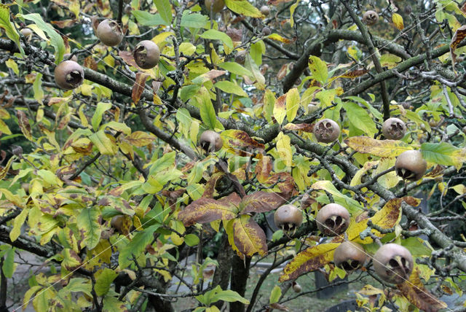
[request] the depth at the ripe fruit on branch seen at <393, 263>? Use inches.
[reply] 23.8
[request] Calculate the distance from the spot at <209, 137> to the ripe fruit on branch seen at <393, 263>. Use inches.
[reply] 12.6
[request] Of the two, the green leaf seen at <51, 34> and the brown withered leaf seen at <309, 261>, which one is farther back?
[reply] green leaf
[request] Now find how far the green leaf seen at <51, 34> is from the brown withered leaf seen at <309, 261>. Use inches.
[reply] 18.5
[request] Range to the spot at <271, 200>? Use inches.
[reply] 28.3
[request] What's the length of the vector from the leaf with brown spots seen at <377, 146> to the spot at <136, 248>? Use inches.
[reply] 16.0
